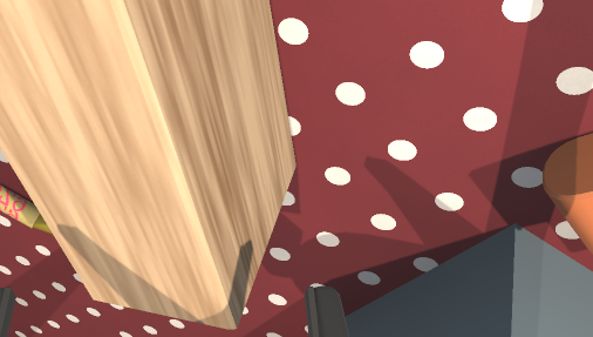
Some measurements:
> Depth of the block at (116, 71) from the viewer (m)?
0.103
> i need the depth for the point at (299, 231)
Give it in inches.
9.2
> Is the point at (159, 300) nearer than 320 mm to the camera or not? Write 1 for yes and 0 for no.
1
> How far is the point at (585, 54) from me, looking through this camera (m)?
0.153
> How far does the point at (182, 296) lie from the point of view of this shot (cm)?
15.6
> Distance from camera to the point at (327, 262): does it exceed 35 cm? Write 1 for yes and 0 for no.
0
